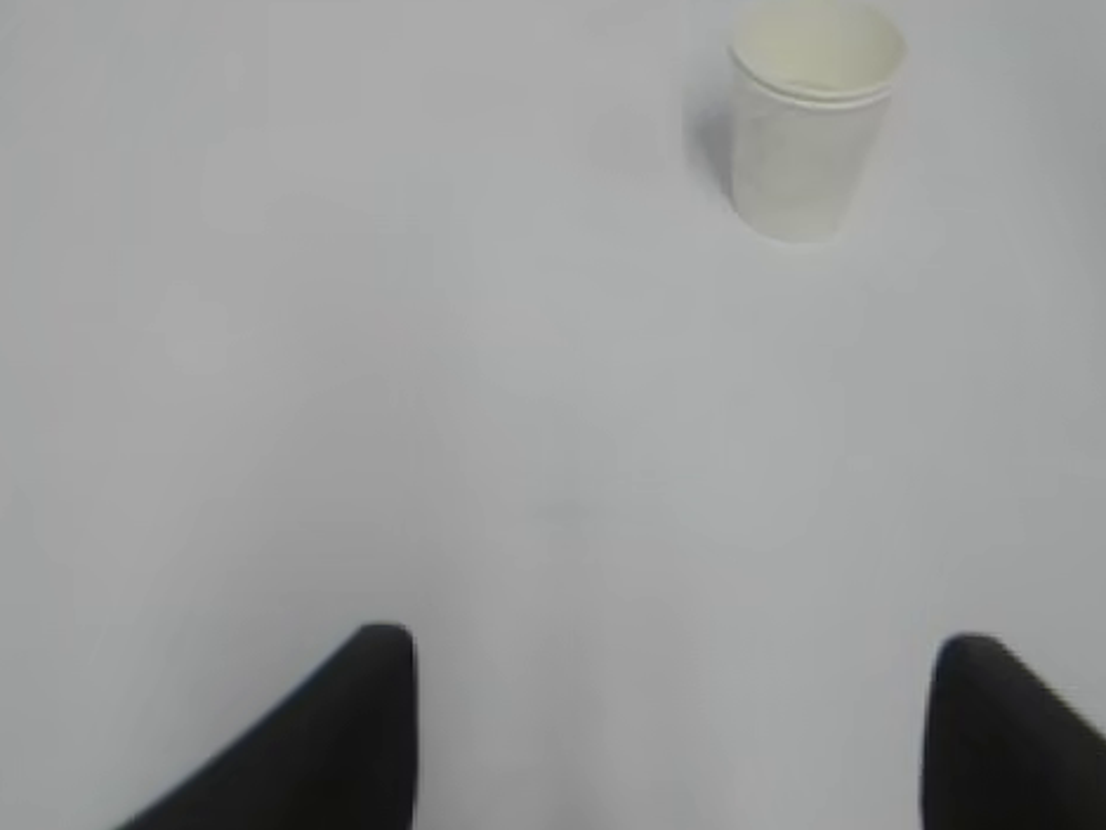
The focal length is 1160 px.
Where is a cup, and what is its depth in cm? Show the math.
Position in the image: (817, 57)
Endpoints: (734, 89), (872, 136)
Span in pixels = √((872 - 734)² + (136 - 89)²) = 146 px
Real span ≈ 5.6 cm
Depth = focal length × real span / span in pixels = 1160 × 5.6 / 146 = 44.5 cm
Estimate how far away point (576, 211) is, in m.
0.50
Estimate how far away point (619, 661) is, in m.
0.37
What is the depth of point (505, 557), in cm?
38.8
